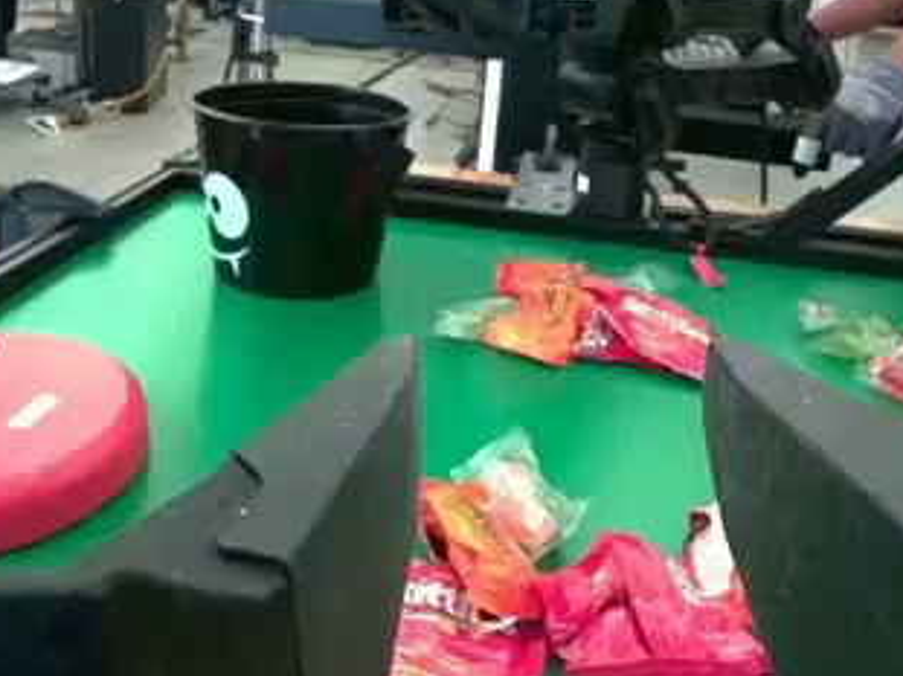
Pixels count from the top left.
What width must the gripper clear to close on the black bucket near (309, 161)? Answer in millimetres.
115 mm

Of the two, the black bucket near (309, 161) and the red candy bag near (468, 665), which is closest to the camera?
the red candy bag

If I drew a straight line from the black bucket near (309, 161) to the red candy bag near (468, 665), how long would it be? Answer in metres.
0.325 m

